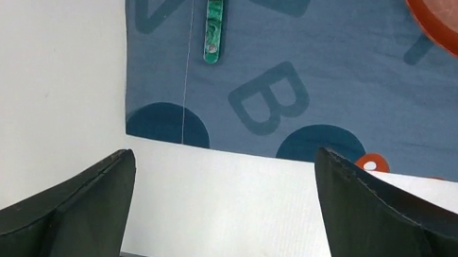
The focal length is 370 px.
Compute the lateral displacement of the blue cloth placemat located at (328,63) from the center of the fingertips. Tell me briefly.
It's 7.5 centimetres right.
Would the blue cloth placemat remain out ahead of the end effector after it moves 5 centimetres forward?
yep
